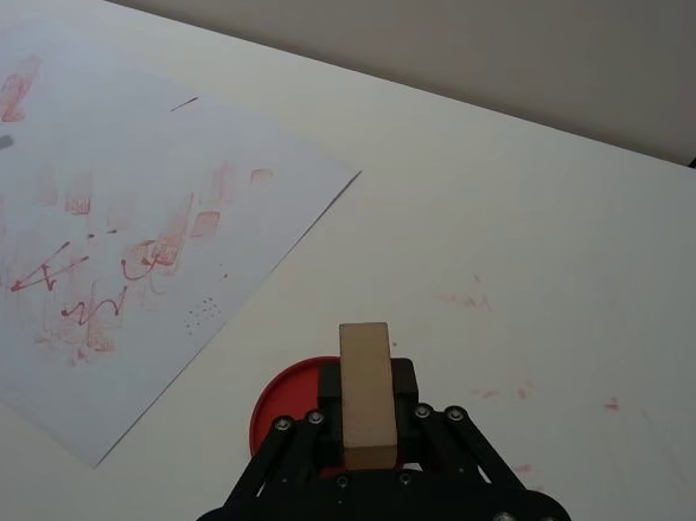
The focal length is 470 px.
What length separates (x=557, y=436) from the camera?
0.23 metres

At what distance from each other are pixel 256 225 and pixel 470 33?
208 mm

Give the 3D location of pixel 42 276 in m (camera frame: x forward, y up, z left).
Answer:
(0.242, -0.008, 0.158)

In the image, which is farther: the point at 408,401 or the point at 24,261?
the point at 24,261

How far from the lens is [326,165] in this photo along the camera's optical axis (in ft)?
0.98

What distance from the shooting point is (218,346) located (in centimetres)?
23.4

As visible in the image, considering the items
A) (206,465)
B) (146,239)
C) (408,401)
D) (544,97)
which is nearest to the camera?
(408,401)

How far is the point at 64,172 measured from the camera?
0.900 feet

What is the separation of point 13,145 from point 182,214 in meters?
0.12

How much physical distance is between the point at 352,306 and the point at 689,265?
21.4 cm

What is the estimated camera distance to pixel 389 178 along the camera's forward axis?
0.976 ft

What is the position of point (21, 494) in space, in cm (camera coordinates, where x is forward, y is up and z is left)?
(19.6, -9.7, 13.5)

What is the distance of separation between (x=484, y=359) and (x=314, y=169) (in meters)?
0.15

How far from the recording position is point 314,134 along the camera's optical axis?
12.21 inches

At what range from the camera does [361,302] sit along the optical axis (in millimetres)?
252

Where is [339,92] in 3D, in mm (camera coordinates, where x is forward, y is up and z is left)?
(334, 121, 6)

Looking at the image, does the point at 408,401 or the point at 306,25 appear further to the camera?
the point at 306,25

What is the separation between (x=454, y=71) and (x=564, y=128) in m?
0.10

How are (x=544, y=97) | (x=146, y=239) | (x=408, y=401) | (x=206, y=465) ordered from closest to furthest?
(x=408, y=401)
(x=206, y=465)
(x=146, y=239)
(x=544, y=97)

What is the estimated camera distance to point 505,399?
23.3 centimetres

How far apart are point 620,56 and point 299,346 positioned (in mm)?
288

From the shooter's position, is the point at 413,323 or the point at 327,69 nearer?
the point at 413,323

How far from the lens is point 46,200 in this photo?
264 mm
